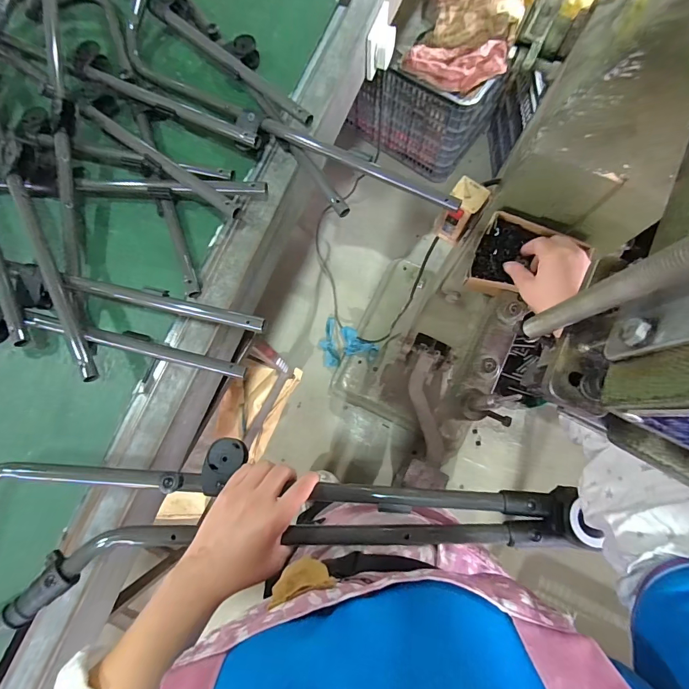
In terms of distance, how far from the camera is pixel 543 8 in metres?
0.45

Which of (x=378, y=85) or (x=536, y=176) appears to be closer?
(x=536, y=176)

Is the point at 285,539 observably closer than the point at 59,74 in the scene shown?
Yes

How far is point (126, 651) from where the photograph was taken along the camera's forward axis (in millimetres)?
312

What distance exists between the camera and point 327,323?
141.9cm

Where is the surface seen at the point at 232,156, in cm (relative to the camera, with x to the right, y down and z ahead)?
(-17.7, -29.6, 60.4)

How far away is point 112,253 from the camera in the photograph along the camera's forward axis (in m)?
0.59

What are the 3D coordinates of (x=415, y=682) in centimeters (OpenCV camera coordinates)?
(3.4, 16.1, 18.2)

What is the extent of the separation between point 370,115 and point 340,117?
0.92 metres

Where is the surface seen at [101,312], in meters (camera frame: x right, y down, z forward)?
(-0.365, -0.048, 0.574)

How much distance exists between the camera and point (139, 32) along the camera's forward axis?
2.178ft

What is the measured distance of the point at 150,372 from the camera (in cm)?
54.4

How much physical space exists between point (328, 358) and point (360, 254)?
42.8 centimetres

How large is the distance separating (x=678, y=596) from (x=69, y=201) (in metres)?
0.78

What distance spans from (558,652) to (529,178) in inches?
17.52

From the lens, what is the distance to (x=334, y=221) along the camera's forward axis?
1.54m

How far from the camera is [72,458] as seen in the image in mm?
514

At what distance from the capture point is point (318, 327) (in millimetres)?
1417

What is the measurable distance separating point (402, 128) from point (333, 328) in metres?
0.80

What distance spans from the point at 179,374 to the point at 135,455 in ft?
0.39

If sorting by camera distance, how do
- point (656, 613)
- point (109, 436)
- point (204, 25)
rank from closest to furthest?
point (656, 613) → point (109, 436) → point (204, 25)

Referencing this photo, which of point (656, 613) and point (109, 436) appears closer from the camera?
point (656, 613)

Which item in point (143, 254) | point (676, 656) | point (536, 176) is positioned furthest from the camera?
point (143, 254)
